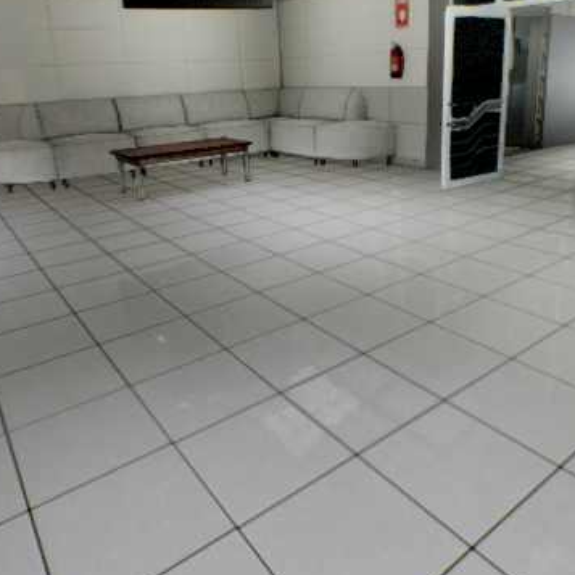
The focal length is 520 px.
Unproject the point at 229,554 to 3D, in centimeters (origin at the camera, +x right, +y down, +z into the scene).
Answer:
(-16, 77, 167)

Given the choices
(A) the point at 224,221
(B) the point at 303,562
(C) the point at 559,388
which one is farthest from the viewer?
(A) the point at 224,221

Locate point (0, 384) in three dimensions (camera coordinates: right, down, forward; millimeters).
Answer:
(-1347, 430, 2598)

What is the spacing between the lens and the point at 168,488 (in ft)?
6.30

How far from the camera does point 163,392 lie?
2.45m

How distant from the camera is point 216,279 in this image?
365 cm

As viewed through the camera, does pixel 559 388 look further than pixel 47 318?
No

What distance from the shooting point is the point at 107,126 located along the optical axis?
7.45 metres

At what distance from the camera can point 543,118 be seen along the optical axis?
303 inches

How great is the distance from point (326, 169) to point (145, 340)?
4973 millimetres

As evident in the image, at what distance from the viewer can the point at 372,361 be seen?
256 centimetres

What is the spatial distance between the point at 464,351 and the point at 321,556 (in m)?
1.31

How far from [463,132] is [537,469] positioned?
181 inches

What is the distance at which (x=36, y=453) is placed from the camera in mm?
2135

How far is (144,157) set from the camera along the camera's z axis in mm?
5794

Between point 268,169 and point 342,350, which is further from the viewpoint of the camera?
point 268,169

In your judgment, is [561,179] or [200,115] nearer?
[561,179]

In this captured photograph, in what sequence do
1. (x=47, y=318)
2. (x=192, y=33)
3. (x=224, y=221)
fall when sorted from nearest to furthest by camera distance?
(x=47, y=318), (x=224, y=221), (x=192, y=33)

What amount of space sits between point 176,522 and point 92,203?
16.2 ft

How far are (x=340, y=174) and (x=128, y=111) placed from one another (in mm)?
3403

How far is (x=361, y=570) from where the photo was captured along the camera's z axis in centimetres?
158

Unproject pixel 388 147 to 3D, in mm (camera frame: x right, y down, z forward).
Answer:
(1478, -2054, 7185)

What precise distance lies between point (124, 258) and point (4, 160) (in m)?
3.57
